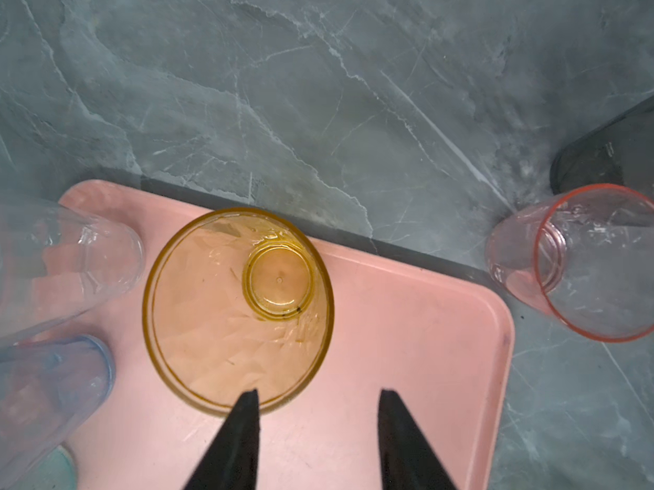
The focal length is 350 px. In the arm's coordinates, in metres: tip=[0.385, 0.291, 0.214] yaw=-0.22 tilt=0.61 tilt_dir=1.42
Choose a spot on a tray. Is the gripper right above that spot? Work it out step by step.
Tray: pixel (424, 329)
Going straight down, the gripper lands at: (319, 313)
Error right in the picture ≈ 0.084 m
Error up in the picture ≈ -0.010 m
Picture right, in the arm's axes = (cos(yaw), sin(yaw)) = (cos(-0.22), sin(-0.22)) = (0.976, -0.218)
Picture up, in the arm's axes = (-sin(yaw), cos(yaw)) = (0.218, 0.976)
Move = error right * picture right + error up * picture up = 0.084 * (0.976, -0.218) + (-0.010) * (0.218, 0.976) = (0.080, -0.028) m
New position = tip + move = (0.385, 0.291) + (0.080, -0.028) = (0.465, 0.263) m
Length of the move = sqrt(0.080^2 + (-0.028)^2) = 0.085 m
Lined up (within 0.02 m)? 0.085 >= 0.02, so no
